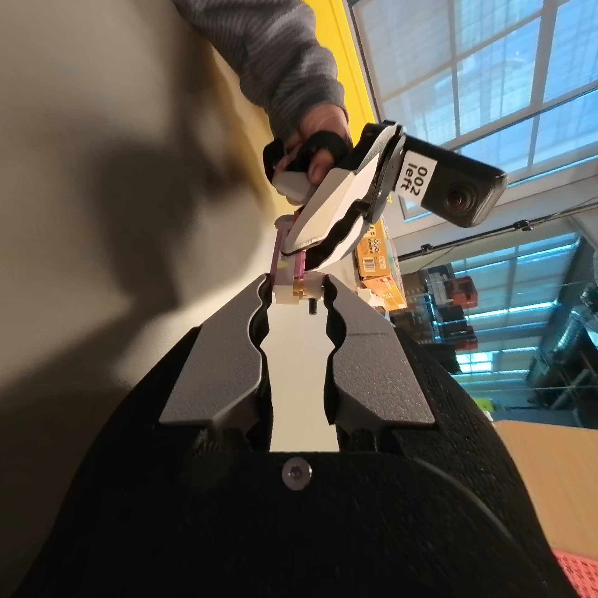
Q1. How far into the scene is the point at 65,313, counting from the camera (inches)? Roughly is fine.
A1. 4 inches

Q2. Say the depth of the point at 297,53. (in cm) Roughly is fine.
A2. 19 centimeters

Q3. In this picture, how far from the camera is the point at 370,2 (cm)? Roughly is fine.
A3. 201 centimeters

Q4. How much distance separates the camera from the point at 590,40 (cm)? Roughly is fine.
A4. 206 centimeters

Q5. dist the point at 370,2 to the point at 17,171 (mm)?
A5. 3090 millimeters

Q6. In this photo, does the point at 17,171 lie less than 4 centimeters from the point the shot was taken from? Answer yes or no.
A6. no

